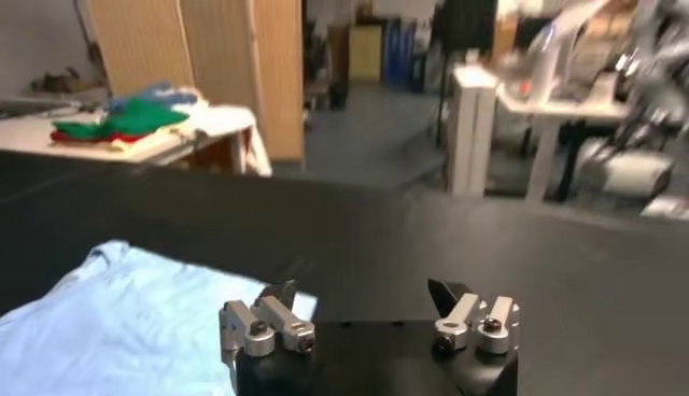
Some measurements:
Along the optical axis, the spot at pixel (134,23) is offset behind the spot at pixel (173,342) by 70.4 in.
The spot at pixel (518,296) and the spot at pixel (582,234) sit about 5.1 in from each other.
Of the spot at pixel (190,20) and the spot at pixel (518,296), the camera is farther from the spot at pixel (190,20).
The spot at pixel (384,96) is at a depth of 147.5 in.
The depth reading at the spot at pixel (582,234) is 15.1 in.
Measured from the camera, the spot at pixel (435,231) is 16.2 in away.
